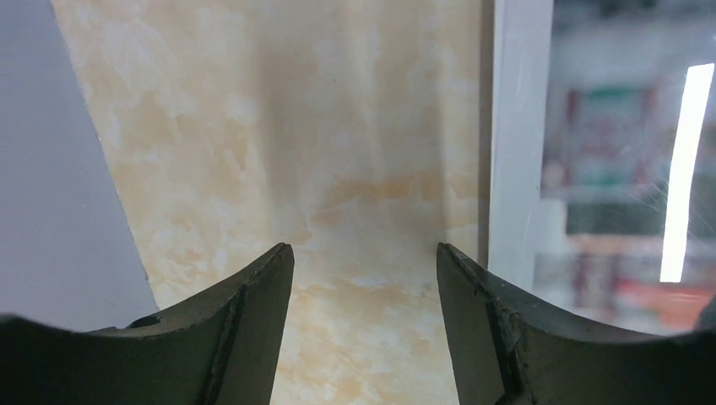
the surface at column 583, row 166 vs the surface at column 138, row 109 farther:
The surface at column 138, row 109.
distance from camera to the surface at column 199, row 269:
19.5cm.
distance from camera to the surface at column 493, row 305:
8.4cm.
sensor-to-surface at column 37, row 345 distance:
3.8cm.
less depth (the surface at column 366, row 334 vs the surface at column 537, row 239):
The surface at column 537, row 239.
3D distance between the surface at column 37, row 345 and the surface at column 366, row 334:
15.2cm.
